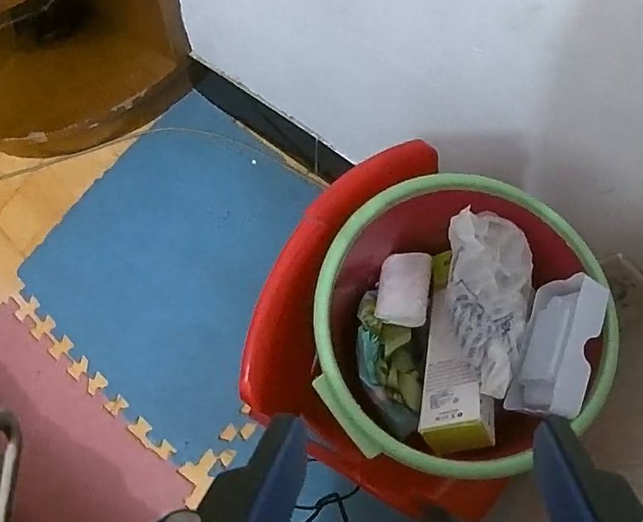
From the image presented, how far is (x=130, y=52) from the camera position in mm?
919

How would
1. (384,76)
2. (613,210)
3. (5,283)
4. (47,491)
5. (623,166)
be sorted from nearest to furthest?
(623,166) → (613,210) → (384,76) → (47,491) → (5,283)

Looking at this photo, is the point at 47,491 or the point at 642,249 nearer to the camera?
the point at 642,249

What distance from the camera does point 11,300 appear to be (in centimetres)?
87.3

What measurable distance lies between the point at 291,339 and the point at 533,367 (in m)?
0.195

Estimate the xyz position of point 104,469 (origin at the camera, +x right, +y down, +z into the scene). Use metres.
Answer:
(-0.393, 0.349, 0.780)

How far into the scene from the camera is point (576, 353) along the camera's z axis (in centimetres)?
33.7

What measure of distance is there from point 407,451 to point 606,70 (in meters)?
0.364

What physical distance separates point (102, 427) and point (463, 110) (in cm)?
76.1

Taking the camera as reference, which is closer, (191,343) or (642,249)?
(642,249)

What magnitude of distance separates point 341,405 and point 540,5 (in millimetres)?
375

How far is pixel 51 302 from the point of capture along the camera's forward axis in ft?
2.870

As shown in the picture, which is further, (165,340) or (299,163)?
(299,163)

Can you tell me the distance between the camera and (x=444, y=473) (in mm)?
344

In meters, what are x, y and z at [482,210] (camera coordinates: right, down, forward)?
(0.142, -0.046, 0.435)

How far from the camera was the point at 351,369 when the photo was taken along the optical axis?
0.454 meters

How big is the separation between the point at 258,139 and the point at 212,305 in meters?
0.337

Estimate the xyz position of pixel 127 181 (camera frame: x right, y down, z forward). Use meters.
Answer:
(-0.390, -0.159, 0.953)

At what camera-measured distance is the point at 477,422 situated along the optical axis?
360mm

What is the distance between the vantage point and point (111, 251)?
2.975 ft

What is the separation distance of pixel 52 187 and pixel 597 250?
998 millimetres

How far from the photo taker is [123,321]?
866mm

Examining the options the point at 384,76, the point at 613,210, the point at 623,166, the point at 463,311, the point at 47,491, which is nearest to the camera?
the point at 463,311
